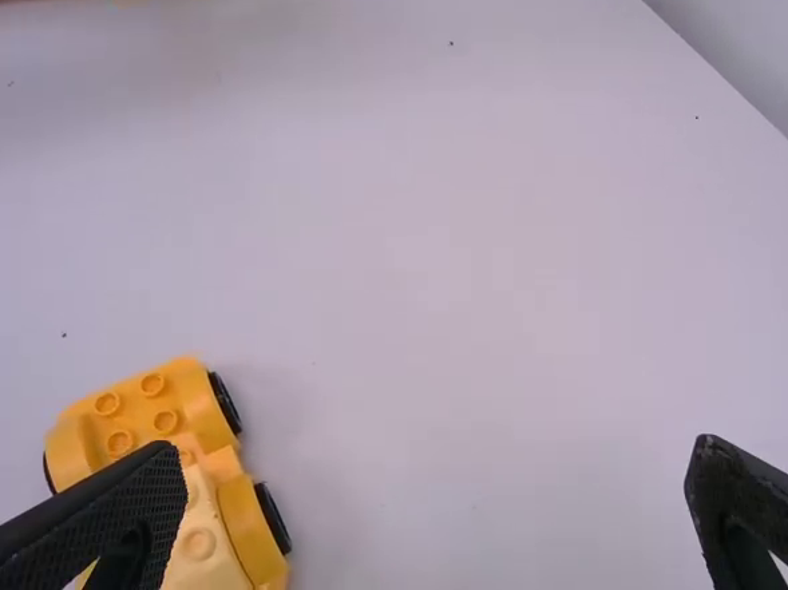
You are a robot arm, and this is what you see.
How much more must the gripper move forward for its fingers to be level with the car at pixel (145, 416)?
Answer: 7.9 cm.
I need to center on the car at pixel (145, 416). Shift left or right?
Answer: The car at pixel (145, 416)? left.
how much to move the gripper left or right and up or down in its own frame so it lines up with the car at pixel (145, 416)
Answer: It's 10.6 cm left and 5.8 cm down in the gripper's frame.
